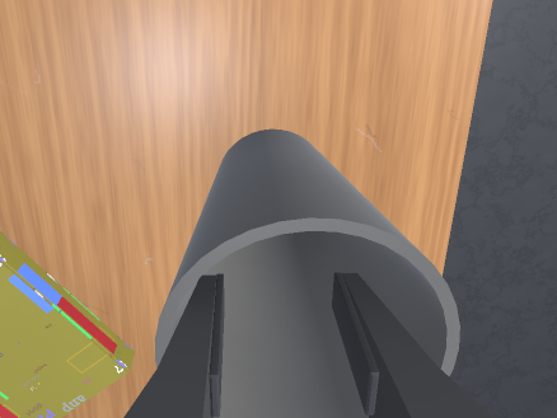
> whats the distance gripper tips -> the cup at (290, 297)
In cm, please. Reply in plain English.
Straight-line range from the fingertips to the cup at (290, 297): 5.3 centimeters.
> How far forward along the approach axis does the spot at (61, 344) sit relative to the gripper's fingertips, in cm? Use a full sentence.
The approach-axis offset between the TCP and the spot at (61, 344) is 7.7 centimeters.
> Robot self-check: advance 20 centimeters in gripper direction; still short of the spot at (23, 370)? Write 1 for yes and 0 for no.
0
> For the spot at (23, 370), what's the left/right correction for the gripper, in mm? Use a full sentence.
The off-center distance of the spot at (23, 370) from the gripper centerline is 116 millimeters left.
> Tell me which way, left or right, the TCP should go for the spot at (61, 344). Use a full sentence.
Measured against the claw, the spot at (61, 344) lies left.
